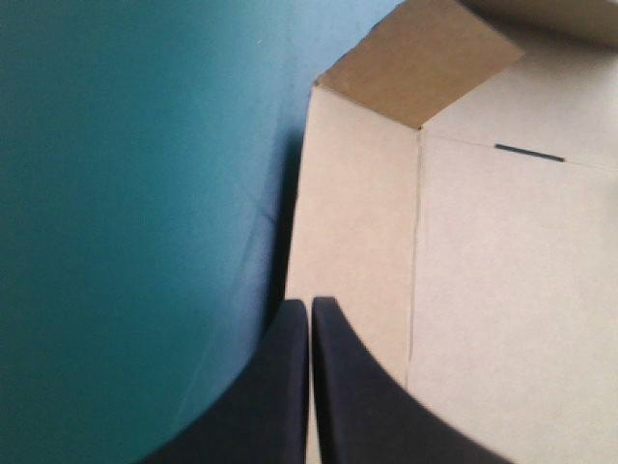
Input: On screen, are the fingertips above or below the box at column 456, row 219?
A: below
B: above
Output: A
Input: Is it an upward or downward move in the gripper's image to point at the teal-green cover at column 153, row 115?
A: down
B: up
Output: B
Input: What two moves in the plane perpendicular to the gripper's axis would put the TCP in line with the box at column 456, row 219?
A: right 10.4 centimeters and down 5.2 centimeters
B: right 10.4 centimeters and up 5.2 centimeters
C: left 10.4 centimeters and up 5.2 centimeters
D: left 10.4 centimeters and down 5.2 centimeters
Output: A
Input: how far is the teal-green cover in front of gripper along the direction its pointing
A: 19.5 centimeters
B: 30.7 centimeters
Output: A
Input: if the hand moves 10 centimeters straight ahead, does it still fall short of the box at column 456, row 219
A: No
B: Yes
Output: B
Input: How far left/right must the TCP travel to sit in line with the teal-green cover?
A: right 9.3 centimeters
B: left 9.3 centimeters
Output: B
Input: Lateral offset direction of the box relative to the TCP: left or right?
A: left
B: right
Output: B
